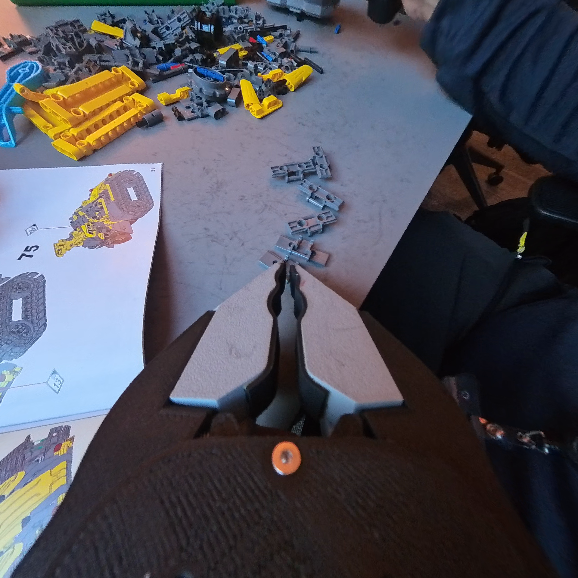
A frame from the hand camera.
Kindly provide the distance between point (76, 466) and point (523, 400).
(A) 16 cm
(B) 25 cm
Answer: B
Depth estimate for point (152, 252), please.
(A) 8 cm
(B) 29 cm
(C) 16 cm
Answer: C
How far does point (76, 466) lie from the point of view of this shot?
(A) 7 cm
(B) 10 cm
Answer: B
Measure point (286, 428) to point (392, 377), straight line.
(A) 12 cm
(B) 17 cm
(C) 8 cm
(D) 6 cm
Answer: C
